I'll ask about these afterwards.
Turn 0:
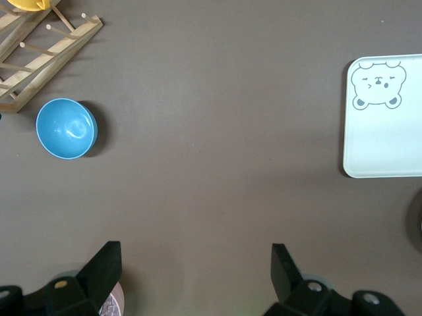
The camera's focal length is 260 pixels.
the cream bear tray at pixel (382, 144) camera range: 57.8 centimeters
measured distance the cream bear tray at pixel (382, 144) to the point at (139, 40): 60.1 centimeters
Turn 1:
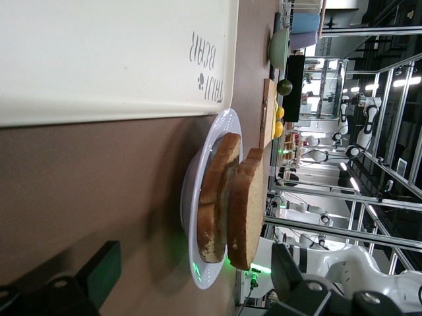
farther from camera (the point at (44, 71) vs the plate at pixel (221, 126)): The plate at pixel (221, 126)
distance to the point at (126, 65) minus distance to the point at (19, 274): 5.3 centimeters
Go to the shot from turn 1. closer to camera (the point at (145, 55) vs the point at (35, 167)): The point at (35, 167)
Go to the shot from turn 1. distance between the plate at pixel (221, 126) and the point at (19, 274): 22.7 centimeters
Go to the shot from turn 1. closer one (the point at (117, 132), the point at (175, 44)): The point at (117, 132)
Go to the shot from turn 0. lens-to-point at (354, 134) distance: 57.7 centimeters
